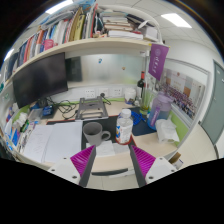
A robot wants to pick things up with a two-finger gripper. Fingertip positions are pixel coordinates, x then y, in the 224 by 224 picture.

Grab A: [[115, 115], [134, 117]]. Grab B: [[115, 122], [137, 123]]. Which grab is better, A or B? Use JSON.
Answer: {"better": "A", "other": "misses"}

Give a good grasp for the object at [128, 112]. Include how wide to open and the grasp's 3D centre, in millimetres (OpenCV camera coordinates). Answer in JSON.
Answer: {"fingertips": [[115, 118], [136, 118]], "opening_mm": 84, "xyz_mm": [52, 28, 337]}

